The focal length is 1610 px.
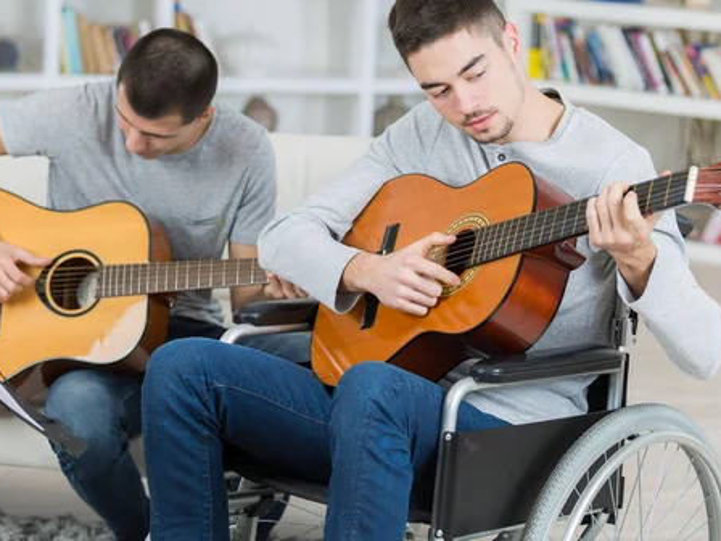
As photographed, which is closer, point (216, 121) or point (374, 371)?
point (374, 371)

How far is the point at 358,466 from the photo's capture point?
2033 millimetres

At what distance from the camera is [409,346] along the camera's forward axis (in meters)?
2.26

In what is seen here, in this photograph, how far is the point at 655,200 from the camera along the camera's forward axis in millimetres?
1918

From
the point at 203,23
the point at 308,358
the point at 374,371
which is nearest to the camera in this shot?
the point at 374,371

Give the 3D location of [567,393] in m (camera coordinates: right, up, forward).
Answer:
(0.29, -0.17, 2.29)

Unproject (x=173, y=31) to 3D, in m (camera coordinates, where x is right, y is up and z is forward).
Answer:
(-0.31, 0.39, 2.66)

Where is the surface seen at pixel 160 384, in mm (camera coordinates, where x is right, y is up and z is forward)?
(-274, -155, 2203)

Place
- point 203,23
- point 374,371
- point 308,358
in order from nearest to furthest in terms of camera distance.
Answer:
1. point 374,371
2. point 308,358
3. point 203,23

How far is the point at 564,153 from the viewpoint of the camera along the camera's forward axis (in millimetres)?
2252

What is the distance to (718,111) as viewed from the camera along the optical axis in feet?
17.8

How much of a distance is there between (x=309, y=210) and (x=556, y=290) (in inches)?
18.2

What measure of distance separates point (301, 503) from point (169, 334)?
0.56m

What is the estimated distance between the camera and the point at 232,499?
2400 mm

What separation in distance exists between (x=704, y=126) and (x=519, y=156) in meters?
3.74

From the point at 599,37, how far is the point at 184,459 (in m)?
3.87

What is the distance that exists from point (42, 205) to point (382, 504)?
4.33 ft

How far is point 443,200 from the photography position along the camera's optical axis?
2.33 meters

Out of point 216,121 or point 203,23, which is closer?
point 216,121

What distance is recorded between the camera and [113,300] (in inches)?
106

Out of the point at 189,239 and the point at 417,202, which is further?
the point at 189,239

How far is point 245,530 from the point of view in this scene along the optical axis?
2.55 m

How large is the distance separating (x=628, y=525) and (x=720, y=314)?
1.21 meters
